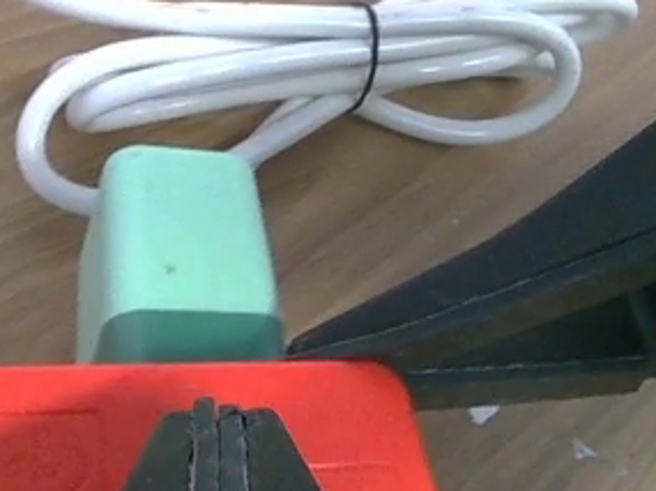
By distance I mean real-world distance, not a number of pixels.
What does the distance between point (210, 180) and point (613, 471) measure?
0.138 m

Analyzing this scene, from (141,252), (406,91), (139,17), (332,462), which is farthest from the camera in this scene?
(406,91)

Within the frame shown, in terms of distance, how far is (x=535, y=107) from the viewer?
26.8cm

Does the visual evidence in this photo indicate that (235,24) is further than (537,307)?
Yes

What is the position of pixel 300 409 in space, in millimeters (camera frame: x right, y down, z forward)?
(-4, 20, 112)

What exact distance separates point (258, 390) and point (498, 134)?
0.173 m

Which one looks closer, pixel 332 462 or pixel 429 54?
pixel 332 462

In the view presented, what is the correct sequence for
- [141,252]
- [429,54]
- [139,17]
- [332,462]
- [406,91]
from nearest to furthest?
[332,462], [141,252], [139,17], [429,54], [406,91]

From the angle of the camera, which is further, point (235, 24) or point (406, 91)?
point (406, 91)

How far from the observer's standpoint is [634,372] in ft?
0.498

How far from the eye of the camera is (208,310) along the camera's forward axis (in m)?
0.130

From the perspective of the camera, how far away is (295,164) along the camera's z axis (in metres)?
0.248

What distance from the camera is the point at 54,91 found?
204 millimetres

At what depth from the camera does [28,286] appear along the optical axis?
20.4 cm

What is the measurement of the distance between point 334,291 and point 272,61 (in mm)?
60

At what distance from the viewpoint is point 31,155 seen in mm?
204

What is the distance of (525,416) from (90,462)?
152mm

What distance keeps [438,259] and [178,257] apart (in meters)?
0.125

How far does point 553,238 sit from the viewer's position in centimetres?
11.6

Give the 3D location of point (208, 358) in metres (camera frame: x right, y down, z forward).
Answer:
(-0.017, 0.016, 0.128)

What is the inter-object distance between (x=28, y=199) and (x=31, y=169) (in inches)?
0.49

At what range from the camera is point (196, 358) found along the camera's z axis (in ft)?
0.417

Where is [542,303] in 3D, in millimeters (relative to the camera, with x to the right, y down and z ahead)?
(26, 7, 117)
